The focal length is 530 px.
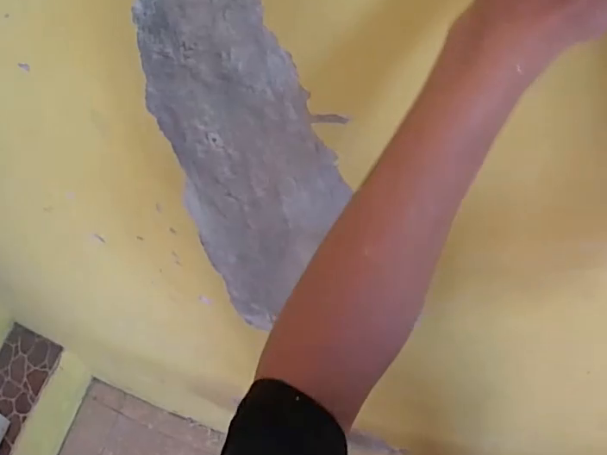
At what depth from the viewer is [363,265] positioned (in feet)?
0.89

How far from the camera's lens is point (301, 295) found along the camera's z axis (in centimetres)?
30.3

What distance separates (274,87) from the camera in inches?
17.39

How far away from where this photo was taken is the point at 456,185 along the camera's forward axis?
25.6 centimetres

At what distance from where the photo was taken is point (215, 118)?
19.98 inches

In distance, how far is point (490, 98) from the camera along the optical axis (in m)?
0.23

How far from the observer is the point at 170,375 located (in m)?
1.42
